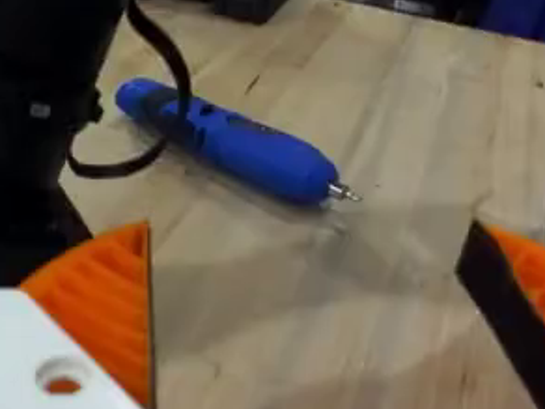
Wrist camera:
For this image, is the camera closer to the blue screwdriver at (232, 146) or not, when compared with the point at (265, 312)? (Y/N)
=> N
